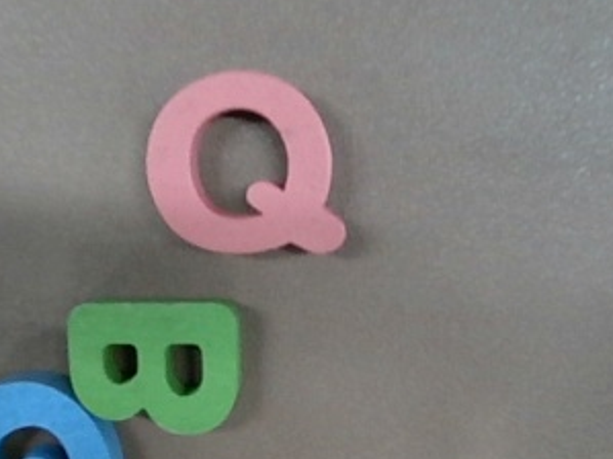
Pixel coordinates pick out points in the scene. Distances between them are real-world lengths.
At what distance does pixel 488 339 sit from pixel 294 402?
0.038 metres

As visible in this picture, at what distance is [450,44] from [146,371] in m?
0.080

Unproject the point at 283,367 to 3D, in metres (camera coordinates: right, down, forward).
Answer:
(-0.004, 0.026, 0.149)

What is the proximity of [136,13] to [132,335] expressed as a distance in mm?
59

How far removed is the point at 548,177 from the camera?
5.75 inches

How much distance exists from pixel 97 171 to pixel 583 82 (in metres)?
0.090

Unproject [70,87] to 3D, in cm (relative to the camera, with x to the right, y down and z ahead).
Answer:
(-4.4, -2.6, 14.8)

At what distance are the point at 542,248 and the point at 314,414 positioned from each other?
5.2 cm

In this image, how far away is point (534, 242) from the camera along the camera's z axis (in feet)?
0.481

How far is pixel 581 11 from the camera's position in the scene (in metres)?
0.145

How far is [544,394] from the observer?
0.148m

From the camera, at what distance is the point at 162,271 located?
0.149 meters

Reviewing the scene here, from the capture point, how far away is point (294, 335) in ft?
0.489

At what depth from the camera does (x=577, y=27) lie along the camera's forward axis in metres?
0.145

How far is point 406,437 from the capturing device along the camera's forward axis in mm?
149

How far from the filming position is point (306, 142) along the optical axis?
0.456 feet

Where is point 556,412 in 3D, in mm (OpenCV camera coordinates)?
(47, 35, 148)
